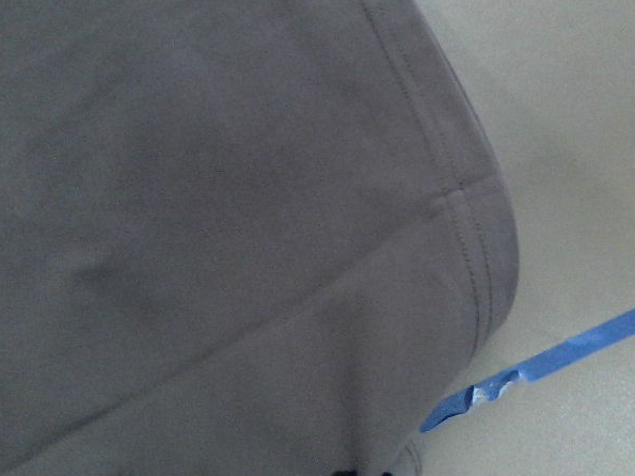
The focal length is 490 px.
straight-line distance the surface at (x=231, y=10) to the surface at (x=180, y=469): 198 millimeters
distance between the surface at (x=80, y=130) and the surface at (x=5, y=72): 49 millimeters
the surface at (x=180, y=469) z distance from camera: 206 millimeters
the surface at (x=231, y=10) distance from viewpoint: 218 millimeters
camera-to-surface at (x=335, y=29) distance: 210 millimeters
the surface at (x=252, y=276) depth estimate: 206 millimeters
